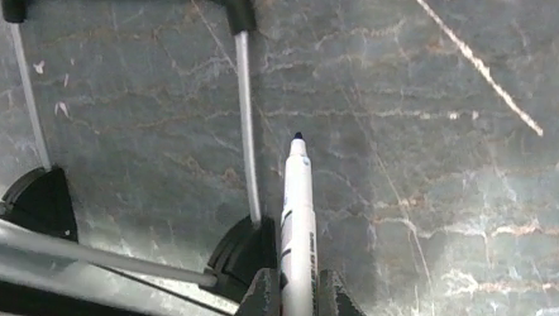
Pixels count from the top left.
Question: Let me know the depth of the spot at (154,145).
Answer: Roughly 270 mm

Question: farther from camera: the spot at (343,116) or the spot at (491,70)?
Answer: The spot at (343,116)

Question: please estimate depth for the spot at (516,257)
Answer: Roughly 179 mm

